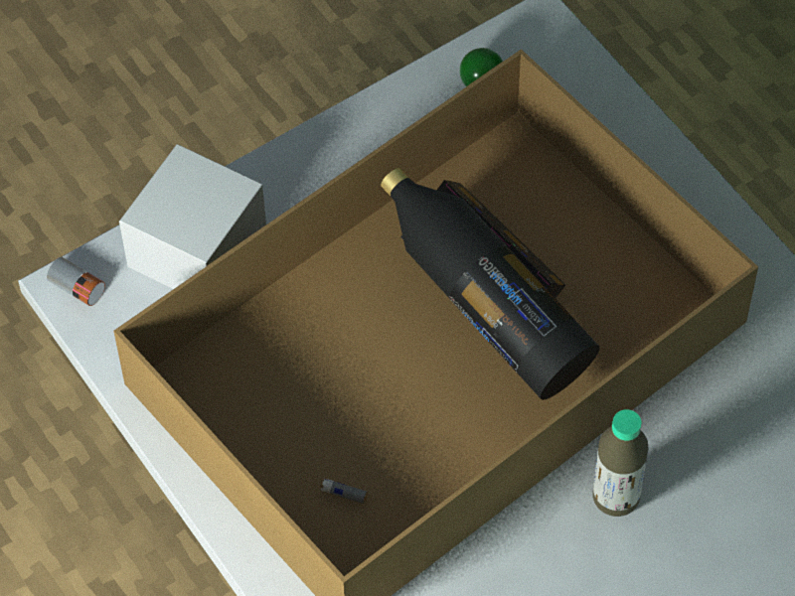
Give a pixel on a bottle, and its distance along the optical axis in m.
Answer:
[620,465], 2.640 m

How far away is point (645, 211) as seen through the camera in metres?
2.903

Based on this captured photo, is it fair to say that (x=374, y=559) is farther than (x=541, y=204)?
No

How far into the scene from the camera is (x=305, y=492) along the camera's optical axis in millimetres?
2757

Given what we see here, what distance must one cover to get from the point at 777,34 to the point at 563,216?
1.054 meters

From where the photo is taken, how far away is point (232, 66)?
384.9 cm

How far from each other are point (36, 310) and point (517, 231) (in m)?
0.574

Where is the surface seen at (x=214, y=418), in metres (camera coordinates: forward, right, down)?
(2.807, -0.208, 0.137)

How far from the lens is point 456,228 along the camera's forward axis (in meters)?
2.767

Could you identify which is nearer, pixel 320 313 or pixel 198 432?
pixel 198 432

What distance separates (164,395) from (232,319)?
0.619 feet

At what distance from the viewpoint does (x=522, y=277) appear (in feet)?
9.024

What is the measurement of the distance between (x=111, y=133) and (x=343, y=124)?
33.31 inches

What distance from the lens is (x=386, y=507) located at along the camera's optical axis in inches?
108.13

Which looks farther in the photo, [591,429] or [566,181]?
[566,181]

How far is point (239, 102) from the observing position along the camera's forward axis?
3812 millimetres

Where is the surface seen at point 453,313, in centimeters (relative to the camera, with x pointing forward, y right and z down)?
(287.7, 6.5, 1.8)

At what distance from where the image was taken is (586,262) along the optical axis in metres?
2.912
